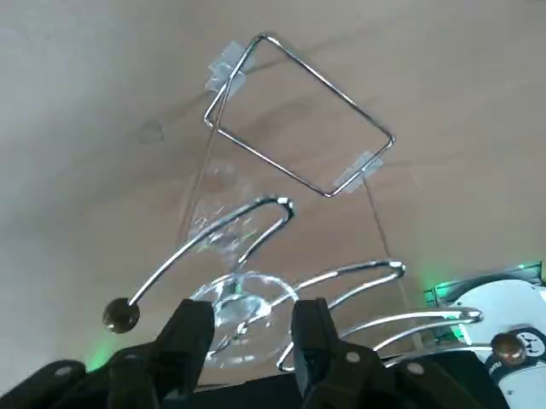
### quick check: the dark ball at x=120, y=316 or the goblet at x=232, y=256 closer to cam?
Checking the dark ball at x=120, y=316 against the goblet at x=232, y=256, the one with less depth is the dark ball.

### quick check: pixel x=24, y=79 or pixel x=20, y=249 closer to cam?
Checking pixel x=24, y=79 against pixel x=20, y=249, the one with less depth is pixel x=24, y=79.

### quick check: pixel x=368, y=280 or pixel x=182, y=159 closer to cam?
Checking pixel x=368, y=280 against pixel x=182, y=159, the one with less depth is pixel x=182, y=159.

### quick check: pixel x=313, y=108 or pixel x=120, y=307 closer to cam?
Checking pixel x=313, y=108 against pixel x=120, y=307, the one with less depth is pixel x=120, y=307.

